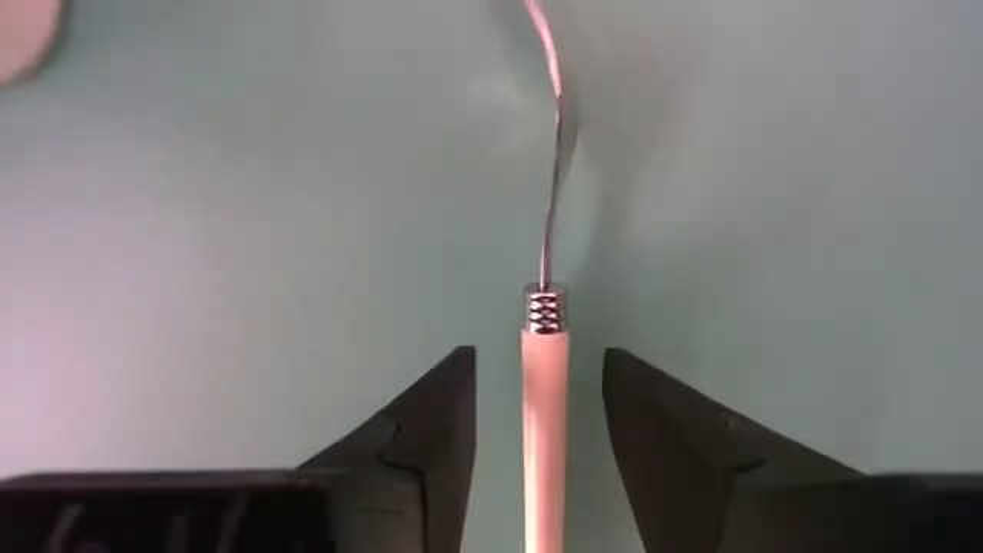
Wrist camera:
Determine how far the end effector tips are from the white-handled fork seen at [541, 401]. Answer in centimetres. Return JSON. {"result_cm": 1.1}
